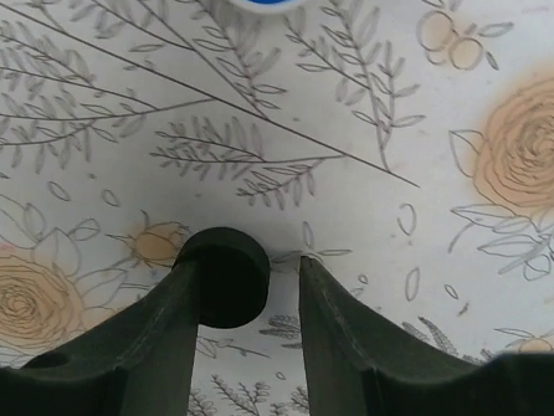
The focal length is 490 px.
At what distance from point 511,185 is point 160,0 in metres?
0.111

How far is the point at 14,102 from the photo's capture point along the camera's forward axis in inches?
5.12

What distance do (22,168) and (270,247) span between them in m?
0.078

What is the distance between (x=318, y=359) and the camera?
100 millimetres

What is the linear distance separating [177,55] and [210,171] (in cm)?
3.4

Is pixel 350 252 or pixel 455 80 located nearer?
pixel 455 80

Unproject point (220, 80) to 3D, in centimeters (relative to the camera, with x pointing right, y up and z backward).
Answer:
(-1.5, 3.4, -13.0)

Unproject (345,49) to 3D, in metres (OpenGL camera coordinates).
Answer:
(0.018, 0.041, -0.127)

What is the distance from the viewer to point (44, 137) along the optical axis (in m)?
0.135

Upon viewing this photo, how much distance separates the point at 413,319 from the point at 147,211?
9.6cm

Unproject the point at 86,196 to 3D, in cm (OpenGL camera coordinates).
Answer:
(-5.7, 0.3, -14.4)

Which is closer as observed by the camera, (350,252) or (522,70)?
(522,70)

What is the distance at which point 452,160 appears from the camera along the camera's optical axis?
5.60 inches

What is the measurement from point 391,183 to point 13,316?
0.438ft

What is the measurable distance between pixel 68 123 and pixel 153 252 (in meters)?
0.047

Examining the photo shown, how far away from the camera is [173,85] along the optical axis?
0.130 metres

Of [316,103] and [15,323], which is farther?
[15,323]

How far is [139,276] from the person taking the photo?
0.157 metres

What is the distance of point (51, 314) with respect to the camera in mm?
163

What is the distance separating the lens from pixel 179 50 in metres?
0.126

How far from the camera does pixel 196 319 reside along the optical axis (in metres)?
0.135
